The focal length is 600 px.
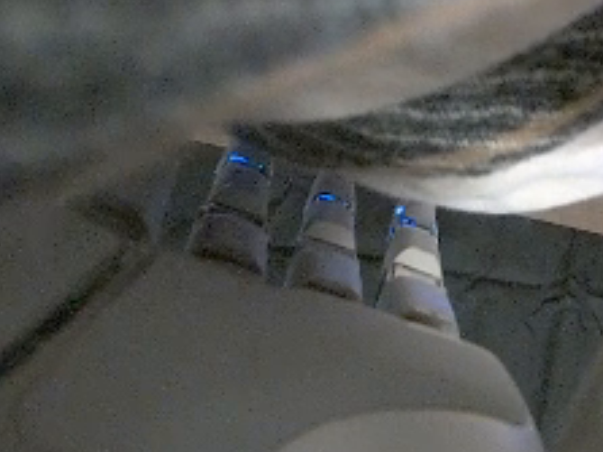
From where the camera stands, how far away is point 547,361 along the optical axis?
2.377 feet

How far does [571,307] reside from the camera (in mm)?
719

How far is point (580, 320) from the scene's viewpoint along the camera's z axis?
720 mm

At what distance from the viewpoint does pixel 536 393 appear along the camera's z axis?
727 mm

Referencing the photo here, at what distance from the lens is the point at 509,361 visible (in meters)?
0.728

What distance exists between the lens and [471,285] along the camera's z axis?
28.73 inches

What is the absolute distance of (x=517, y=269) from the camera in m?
0.724

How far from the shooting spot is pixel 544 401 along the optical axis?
72.6 cm
